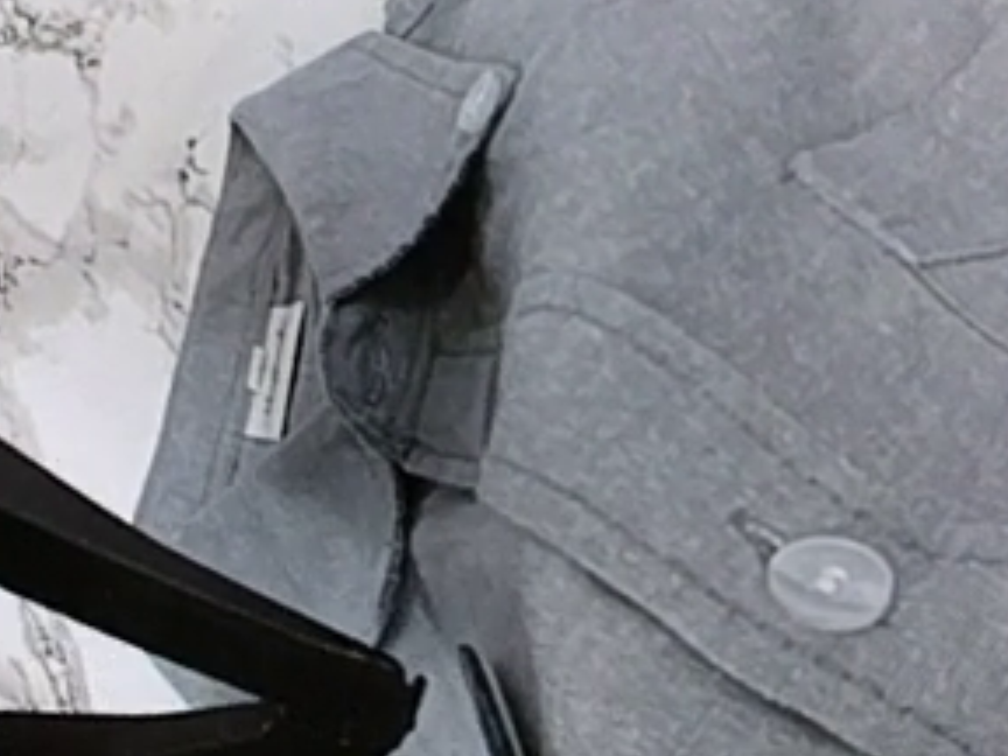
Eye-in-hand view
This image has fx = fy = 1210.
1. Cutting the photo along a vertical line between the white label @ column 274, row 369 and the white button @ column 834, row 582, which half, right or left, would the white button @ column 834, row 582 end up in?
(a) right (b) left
(a) right
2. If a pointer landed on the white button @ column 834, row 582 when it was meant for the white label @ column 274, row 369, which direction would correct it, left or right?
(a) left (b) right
(a) left
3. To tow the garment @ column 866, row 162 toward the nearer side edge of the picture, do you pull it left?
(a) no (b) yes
(a) no
